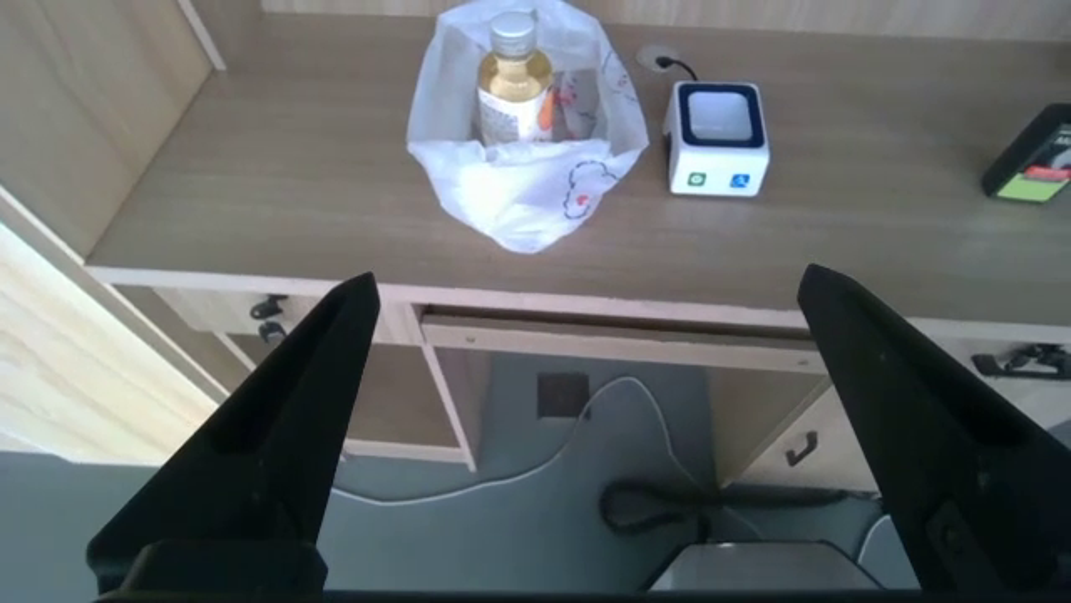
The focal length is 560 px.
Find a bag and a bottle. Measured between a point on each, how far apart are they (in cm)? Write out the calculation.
Bag: pixel (522, 190), depth ≈ 50.6 cm
Bottle: pixel (514, 92), depth ≈ 49.9 cm
Offset in the image plane ≈ 8.6 cm
Depth offset = 50.6 − 49.9 = 0.7 cm
Total distance = √(offset in the image plane² + depth offset²) = √(8.6² + 0.7²) = 8.6 cm
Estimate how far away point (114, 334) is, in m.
0.65
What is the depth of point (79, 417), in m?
0.92
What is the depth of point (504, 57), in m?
0.48
